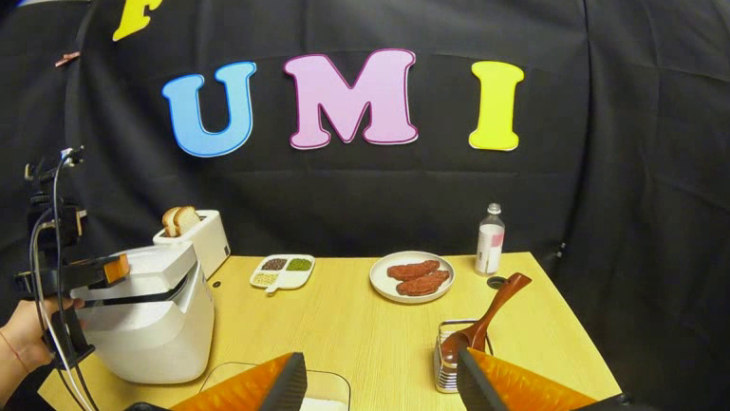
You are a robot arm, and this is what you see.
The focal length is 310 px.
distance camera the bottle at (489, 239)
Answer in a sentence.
I'd estimate 64.9 cm.
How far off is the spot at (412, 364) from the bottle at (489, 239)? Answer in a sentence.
I'd say 36.6 cm.
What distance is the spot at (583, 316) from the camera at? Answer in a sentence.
I'd say 80.8 cm.
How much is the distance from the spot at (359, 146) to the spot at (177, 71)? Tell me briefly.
Best guess: 65.1 cm.
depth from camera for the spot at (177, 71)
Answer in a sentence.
I'd say 72.5 cm.
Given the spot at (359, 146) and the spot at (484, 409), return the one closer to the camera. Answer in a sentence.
That would be the spot at (484, 409).
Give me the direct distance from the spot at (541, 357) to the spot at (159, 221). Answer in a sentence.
My estimate is 113.7 cm.
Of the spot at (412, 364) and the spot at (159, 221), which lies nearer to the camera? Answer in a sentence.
Pretty sure it's the spot at (412, 364).
